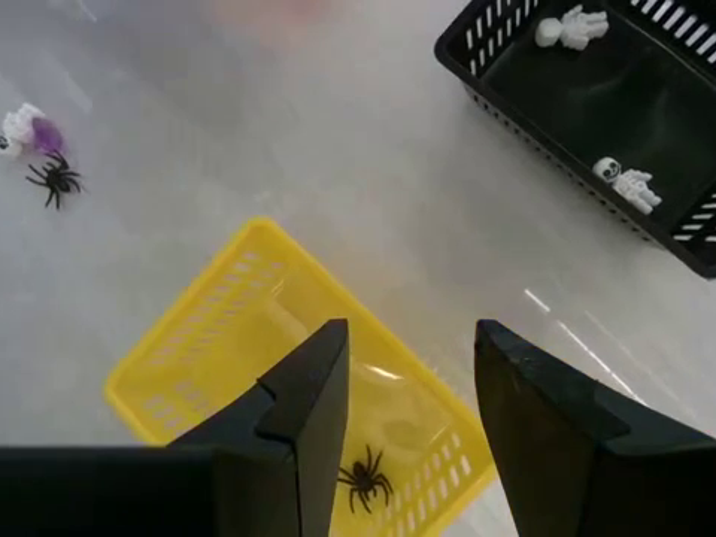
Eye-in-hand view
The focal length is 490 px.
1. To center the black basket at 704,96 on the gripper's axis, what sideways and vertical motion is required? Tell me briefly.
You'd go 15.7 centimetres to the right and 5.1 centimetres up.
2. For alignment with the black spider at 364,479, is a left correction of the hand required? (Y/N)
Y
3. Are you pointing at the yellow basket at 264,297 closely enough that the miss is under 3.8 centimetres? (Y/N)
N
4. Is it an upward or downward move in the gripper's image to point at the black spider at 364,479? Tell me briefly.
Down, in the camera frame.
